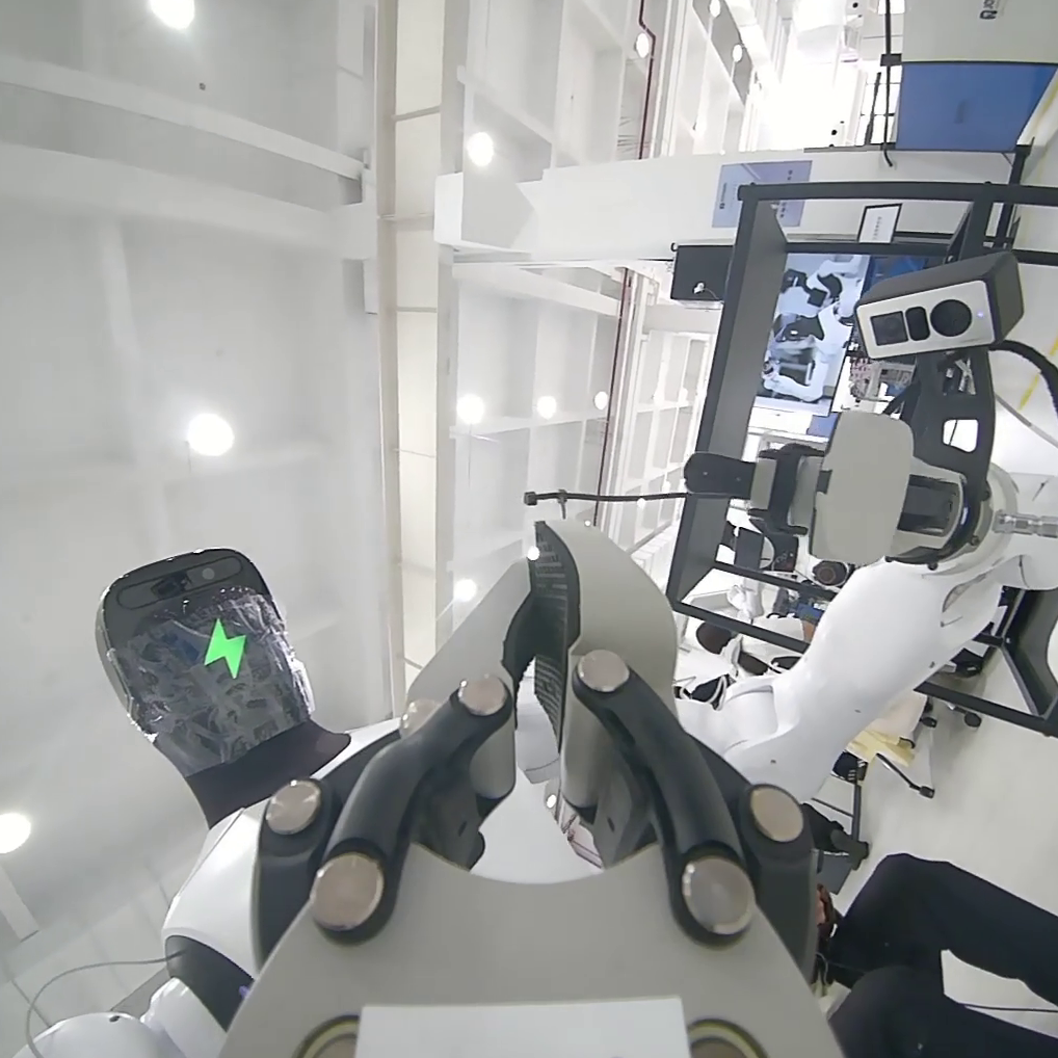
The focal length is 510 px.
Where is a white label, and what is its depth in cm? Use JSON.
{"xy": [579, 1037], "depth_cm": 4.5}
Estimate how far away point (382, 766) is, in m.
0.07
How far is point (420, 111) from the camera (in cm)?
287.1
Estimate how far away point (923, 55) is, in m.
2.65
